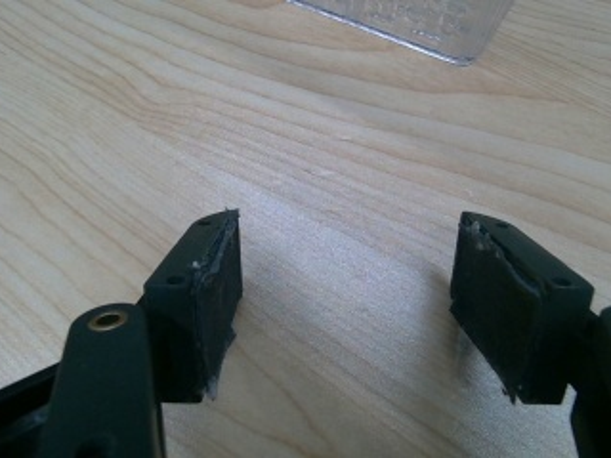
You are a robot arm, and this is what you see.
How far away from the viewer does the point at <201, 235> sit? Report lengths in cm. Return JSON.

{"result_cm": 8.3}

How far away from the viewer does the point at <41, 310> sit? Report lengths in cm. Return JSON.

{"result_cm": 10.7}

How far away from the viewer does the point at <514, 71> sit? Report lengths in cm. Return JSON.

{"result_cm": 14.7}

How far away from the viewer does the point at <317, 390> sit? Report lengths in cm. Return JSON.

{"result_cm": 9.7}

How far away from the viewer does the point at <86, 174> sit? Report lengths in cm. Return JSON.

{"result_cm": 12.8}

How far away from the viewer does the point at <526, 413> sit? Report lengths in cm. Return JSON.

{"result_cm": 9.3}

